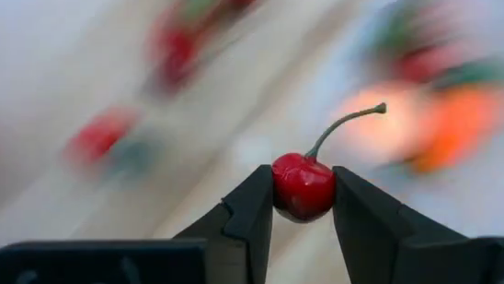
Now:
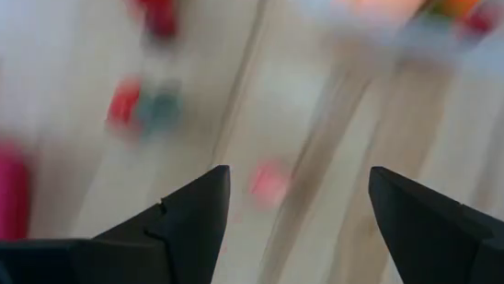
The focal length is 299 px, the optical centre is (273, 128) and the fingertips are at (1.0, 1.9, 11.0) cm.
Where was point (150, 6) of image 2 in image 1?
[170, 56]
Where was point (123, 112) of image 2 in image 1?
[97, 145]
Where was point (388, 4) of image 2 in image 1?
[373, 146]
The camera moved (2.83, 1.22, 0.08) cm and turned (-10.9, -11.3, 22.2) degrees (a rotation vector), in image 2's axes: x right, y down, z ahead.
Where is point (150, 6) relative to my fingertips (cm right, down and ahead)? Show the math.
Match in image 1: (170, 56)
Lens distortion: small
With the camera's turn undone = (170, 56) rotated by (10.9, 11.3, -22.2) degrees = (198, 34)
Shift in x = 198 - 150 = 48 px
Pixels from centre = 198 - 273 = -75 px
Depth = (focal length * move right - pixels from centre * move ahead) / shift = (299 * 2.83 - (-75) * 0.08) / 48 = (846.17 - (-6)) / 48 = 852.17 / 48 = 17.8 cm
Right of the camera = (x - centre x) * depth / focal length = (150 - 273) * 17.8 / 299 = -7.3 cm
Down from the camera = (y - centre y) * depth / focal length = (6 - 128) * 17.8 / 299 = -7.3 cm
Offset = (right, down, depth) - fingertips = (-7.3, -7.3, 17.8) - (1.0, 1.9, 11.0) = (-8.3, -9.2, 6.8) cm
Would the fingertips close on that exact spot? no
